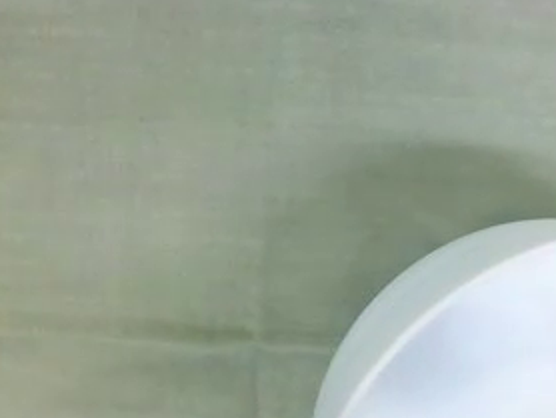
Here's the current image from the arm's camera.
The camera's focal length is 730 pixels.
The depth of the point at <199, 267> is 178 millimeters.
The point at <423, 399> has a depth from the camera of 167 millimeters.
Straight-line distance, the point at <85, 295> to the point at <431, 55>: 104 millimeters.
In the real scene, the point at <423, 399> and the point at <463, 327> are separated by 20 millimeters, point to point.
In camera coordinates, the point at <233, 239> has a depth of 178 millimeters.
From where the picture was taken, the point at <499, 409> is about 174 millimeters away.
